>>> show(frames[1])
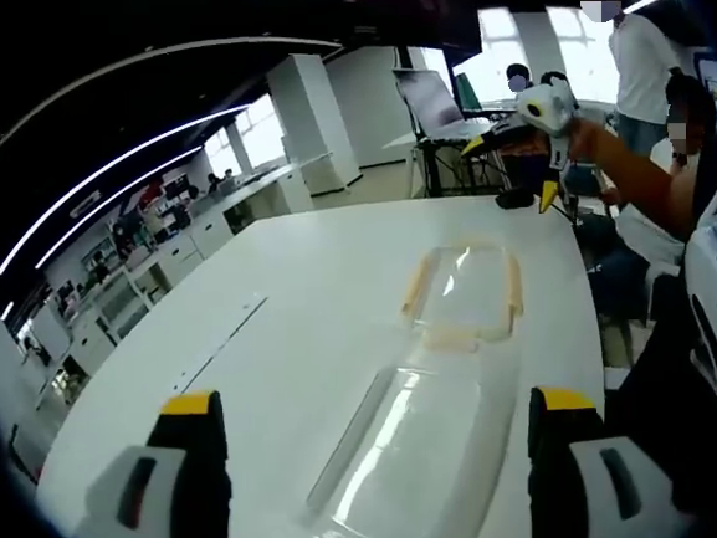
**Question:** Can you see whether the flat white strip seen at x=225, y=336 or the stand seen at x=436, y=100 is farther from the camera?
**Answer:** the stand

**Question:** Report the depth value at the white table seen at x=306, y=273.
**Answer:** ~543 millimetres

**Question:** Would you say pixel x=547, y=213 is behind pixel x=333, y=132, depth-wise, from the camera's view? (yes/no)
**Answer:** no

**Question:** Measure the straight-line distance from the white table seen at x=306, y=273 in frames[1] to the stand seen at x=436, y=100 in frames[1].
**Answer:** ~693 millimetres

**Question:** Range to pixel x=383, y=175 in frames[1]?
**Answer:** ~4004 millimetres

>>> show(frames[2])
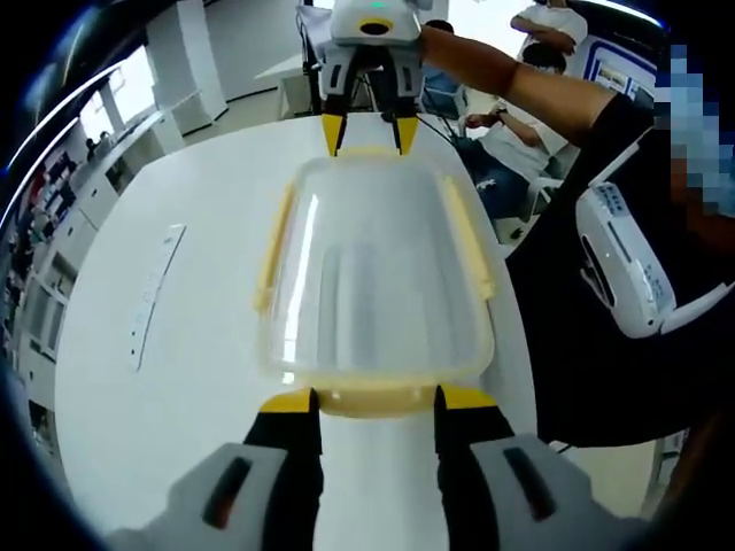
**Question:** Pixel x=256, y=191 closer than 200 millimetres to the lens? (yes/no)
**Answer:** no

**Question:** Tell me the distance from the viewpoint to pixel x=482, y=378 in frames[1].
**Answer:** ~230 millimetres

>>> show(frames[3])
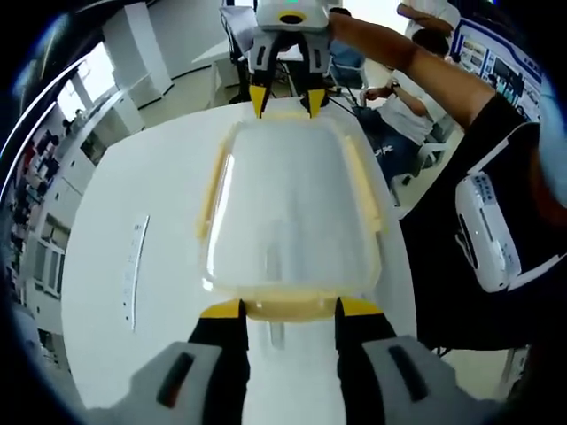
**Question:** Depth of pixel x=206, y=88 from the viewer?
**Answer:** ~2250 millimetres

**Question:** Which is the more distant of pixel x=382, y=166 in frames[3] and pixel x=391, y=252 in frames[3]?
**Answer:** pixel x=382, y=166 in frames[3]

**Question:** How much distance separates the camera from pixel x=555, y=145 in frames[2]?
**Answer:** ~705 millimetres

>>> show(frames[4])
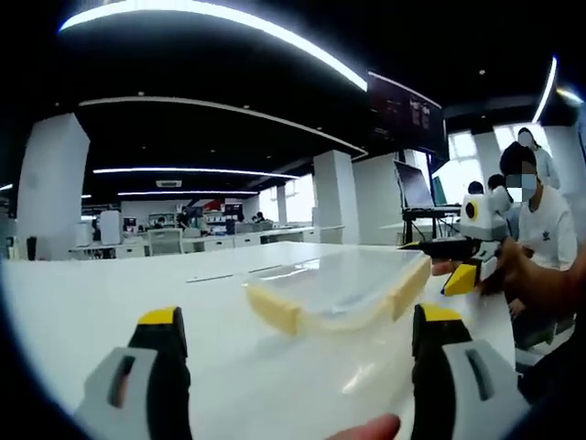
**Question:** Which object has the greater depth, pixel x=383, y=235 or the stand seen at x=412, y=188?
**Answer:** pixel x=383, y=235

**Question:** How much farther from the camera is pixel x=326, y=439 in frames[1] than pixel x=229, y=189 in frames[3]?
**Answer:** 67 millimetres

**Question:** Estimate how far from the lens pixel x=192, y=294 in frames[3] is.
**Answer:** ~285 millimetres

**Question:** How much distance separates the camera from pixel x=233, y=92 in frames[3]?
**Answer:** ~2061 millimetres

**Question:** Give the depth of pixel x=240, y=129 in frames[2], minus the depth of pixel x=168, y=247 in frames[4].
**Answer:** 342 millimetres

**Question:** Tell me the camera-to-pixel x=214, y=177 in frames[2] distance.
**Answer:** ~456 millimetres

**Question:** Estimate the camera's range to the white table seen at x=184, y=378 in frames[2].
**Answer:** ~228 millimetres

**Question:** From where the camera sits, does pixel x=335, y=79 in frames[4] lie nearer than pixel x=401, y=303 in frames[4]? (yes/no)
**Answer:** no

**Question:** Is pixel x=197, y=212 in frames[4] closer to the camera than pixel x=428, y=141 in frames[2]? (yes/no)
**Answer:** no

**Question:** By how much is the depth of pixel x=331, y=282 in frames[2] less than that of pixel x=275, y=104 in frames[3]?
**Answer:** 315 millimetres

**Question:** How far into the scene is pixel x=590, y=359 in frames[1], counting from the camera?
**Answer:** ~182 millimetres

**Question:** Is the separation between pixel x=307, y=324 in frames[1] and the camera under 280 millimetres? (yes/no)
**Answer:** no

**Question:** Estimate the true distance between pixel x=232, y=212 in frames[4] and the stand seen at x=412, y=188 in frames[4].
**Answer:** ~5033 millimetres

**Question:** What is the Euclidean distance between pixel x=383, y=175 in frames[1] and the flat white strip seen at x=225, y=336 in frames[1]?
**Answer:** ~3961 millimetres

